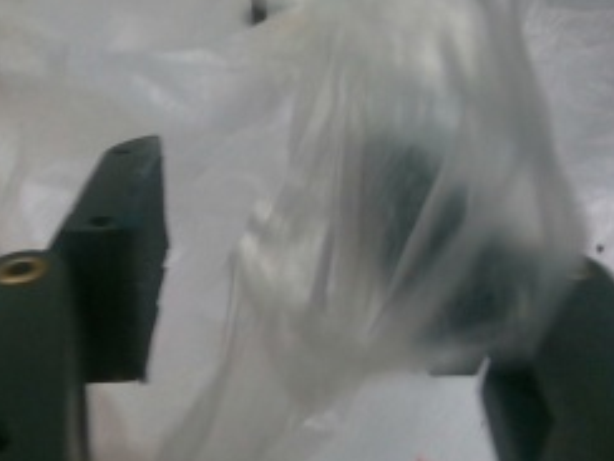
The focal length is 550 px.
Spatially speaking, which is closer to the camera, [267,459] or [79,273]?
[79,273]

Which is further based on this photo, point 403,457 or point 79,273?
point 403,457

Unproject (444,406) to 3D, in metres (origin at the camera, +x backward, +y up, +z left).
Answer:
(-0.178, -0.055, -0.042)

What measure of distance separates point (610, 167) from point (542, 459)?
182 millimetres

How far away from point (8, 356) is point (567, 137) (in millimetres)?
223

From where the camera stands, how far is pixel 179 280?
0.670 ft

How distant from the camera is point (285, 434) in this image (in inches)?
6.94

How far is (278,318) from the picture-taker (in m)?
0.191

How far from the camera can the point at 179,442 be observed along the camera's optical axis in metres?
0.174

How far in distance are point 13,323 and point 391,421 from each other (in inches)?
5.38

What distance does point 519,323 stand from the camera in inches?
3.08

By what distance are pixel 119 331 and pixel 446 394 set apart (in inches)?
4.97

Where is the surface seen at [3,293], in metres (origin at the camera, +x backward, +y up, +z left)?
(-0.069, -0.009, 0.041)

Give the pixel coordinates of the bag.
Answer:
(305, 180)

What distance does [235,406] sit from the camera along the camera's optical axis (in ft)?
0.587

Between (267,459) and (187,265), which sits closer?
(267,459)

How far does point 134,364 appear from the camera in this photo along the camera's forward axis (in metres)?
0.085

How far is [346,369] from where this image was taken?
0.183 m
